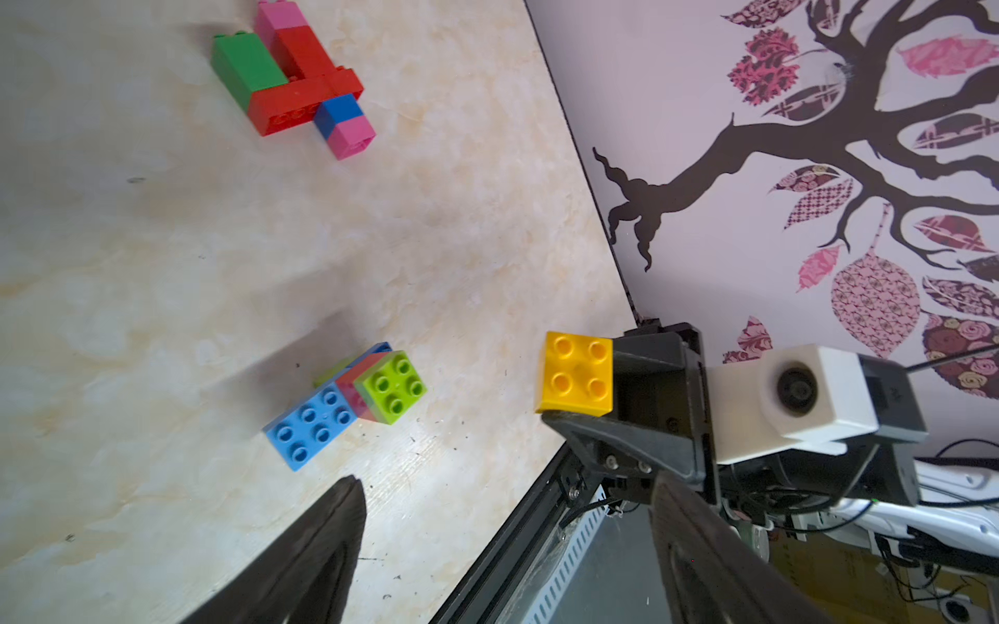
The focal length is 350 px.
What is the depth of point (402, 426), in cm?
33.8
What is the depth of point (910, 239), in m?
0.471
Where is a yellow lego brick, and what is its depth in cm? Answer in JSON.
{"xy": [577, 358], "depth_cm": 16.3}
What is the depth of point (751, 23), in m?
0.491
